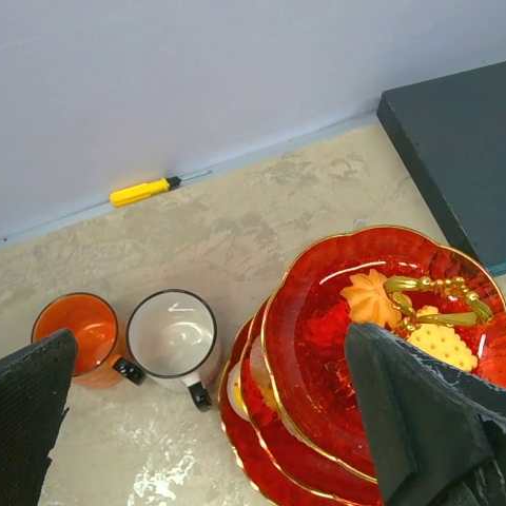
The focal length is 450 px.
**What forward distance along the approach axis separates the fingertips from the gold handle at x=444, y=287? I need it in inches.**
4.0 inches more.

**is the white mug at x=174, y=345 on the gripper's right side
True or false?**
False

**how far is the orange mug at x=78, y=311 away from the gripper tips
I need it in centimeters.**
That's about 37.4 centimeters.

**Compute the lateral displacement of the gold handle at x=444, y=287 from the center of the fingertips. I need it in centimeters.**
Around 14.0 centimeters to the right.

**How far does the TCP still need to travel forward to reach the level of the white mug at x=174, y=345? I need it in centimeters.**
Something like 19.9 centimeters.

